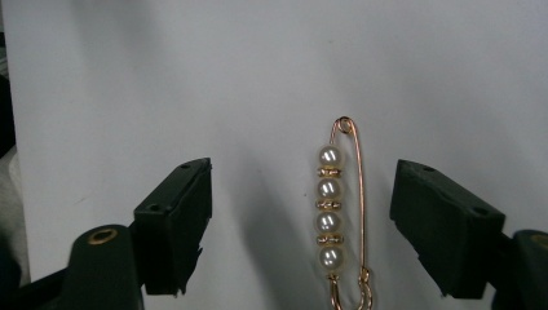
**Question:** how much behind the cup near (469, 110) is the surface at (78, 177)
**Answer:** No cup in view

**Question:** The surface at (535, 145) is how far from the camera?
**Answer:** 10.6 cm

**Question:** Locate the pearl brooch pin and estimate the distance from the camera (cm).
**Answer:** (328, 222), 10.6 cm

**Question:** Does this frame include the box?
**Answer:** No

